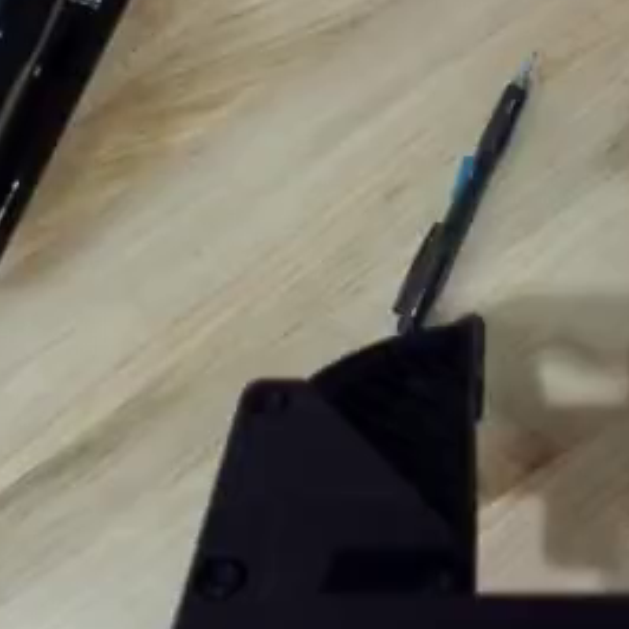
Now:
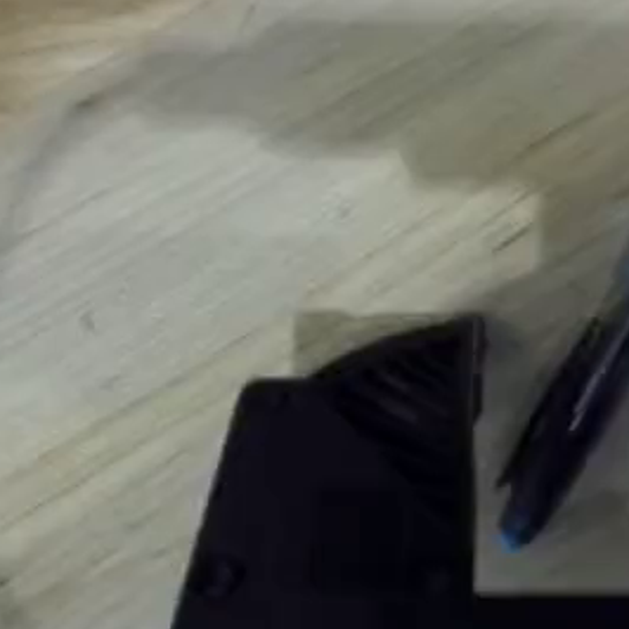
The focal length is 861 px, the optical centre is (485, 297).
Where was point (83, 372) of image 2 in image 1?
[194, 277]
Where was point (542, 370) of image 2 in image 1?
[415, 253]
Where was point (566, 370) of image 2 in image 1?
[423, 248]
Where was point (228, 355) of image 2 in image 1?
[261, 262]
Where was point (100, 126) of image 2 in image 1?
[202, 161]
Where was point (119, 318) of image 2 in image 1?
[210, 249]
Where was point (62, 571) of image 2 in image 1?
[184, 378]
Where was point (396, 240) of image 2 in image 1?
[339, 197]
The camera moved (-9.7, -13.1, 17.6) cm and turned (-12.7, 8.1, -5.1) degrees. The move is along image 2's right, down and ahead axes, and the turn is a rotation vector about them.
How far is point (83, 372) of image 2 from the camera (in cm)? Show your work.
Match in image 1: (194, 277)
Lens distortion: small
Without the rotation = (194, 277) rotated by (12.7, -8.1, 5.1) degrees = (49, 40)
Shift in y = 40 - 372 = -332 px
Pixels from centre = 40 - 297 = -257 px
Depth = (focal length * move down - pixels from centre * move ahead) / shift = (861 * (-13.1) - (-257) * 17.6) / (-332) = (-11279.1 - (-4523.2)) / (-332) = -6755.9 / (-332) = 20.3 cm
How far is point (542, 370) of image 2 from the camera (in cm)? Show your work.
Match in image 1: (415, 253)
Lens distortion: small
Without the rotation = (415, 253) rotated by (12.7, -8.1, 5.1) degrees = (298, 41)
Shift in y = 41 - 370 = -329 px
Pixels from centre = 41 - 297 = -256 px
Depth = (focal length * move down - pixels from centre * move ahead) / shift = (861 * (-13.1) - (-256) * 17.6) / (-329) = (-11279.1 - (-4505.6)) / (-329) = -6773.5 / (-329) = 20.6 cm
